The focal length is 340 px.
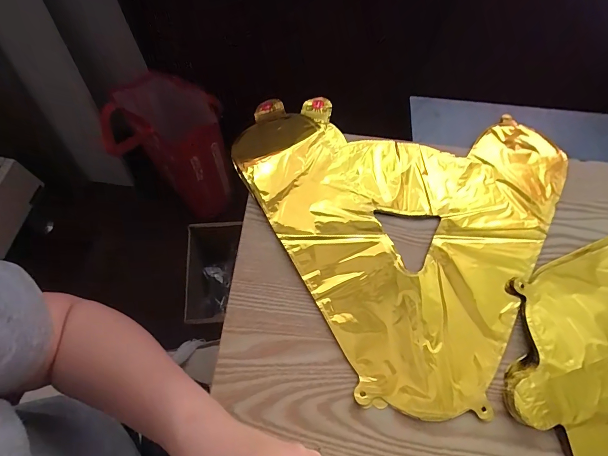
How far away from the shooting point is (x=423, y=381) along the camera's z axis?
0.302 meters

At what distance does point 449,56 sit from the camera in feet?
1.662

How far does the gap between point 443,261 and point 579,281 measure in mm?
140

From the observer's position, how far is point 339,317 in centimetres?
32.6

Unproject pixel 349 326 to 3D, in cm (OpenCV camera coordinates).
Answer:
(4.3, 9.3, 32.2)

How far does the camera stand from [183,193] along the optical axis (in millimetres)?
1235

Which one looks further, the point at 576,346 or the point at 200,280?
the point at 200,280

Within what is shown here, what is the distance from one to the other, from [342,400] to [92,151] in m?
1.203

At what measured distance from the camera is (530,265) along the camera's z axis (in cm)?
35.6

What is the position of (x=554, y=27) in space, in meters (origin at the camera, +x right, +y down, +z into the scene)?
(0.392, -0.314, 0.531)

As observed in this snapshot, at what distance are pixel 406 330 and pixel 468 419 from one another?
0.088m

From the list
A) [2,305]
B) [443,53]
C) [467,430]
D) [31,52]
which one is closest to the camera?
[2,305]

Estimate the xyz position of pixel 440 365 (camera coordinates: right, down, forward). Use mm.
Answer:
(125, 126, 310)

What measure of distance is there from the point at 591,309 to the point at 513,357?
0.316 feet

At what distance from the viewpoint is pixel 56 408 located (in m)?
0.369

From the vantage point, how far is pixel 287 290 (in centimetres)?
33.5

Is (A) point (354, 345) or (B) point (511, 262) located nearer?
(A) point (354, 345)

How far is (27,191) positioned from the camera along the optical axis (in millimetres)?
1105

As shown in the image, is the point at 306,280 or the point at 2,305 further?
the point at 306,280

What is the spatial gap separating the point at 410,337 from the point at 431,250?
0.096m

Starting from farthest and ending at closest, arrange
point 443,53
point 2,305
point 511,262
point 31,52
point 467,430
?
point 31,52, point 443,53, point 511,262, point 467,430, point 2,305

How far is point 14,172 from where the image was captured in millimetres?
1065

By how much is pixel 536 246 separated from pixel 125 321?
42.4 centimetres
